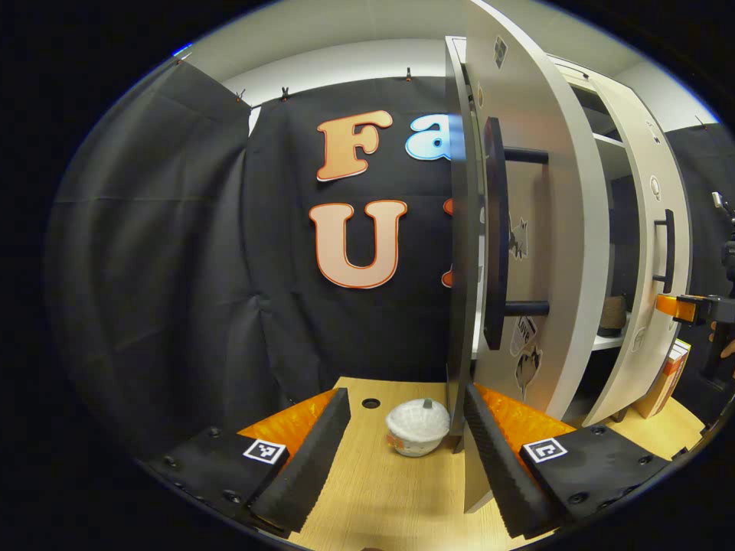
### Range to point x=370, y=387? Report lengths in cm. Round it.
Roughly 82 cm

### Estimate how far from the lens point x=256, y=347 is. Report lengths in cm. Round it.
Roughly 89 cm

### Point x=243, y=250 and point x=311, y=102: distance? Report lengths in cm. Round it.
Roughly 77 cm

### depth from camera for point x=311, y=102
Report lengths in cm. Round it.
Roughly 79 cm

